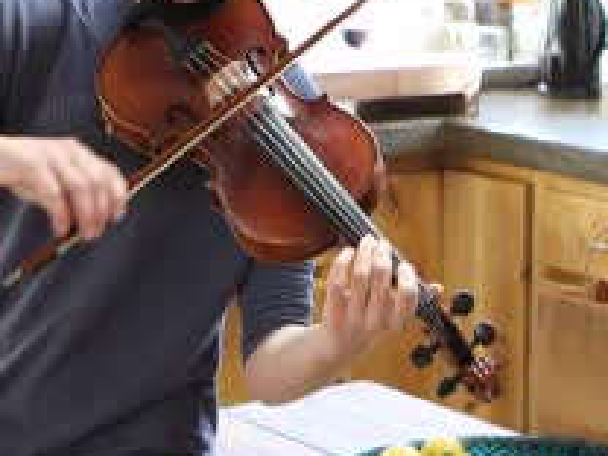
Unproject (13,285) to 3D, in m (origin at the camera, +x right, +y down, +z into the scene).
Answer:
(-0.30, 0.06, 2.29)

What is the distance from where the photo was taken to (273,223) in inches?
88.7

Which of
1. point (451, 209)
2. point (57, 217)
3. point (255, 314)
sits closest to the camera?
point (57, 217)

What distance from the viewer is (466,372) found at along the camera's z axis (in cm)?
211

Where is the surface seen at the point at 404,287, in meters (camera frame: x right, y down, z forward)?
(0.09, 0.06, 2.09)

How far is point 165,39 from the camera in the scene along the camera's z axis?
7.61ft

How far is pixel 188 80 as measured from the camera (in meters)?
2.30

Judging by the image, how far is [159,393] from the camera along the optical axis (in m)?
2.33

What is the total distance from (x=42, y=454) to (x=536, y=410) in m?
0.53

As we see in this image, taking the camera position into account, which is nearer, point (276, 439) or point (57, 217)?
point (57, 217)

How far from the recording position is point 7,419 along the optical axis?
234cm

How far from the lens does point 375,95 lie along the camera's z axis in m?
4.13

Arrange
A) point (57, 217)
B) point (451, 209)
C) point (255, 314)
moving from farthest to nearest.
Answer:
1. point (451, 209)
2. point (255, 314)
3. point (57, 217)

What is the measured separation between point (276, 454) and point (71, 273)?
35 cm

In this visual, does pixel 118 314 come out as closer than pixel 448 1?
Yes

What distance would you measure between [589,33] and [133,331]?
232 centimetres

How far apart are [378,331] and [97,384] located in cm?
34

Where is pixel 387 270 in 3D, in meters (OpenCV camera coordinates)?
(0.08, 0.04, 2.10)

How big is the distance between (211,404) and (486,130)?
1.82 m

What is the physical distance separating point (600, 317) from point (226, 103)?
433 millimetres

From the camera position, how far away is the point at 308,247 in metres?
2.24

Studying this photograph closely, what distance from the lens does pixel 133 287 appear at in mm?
2338
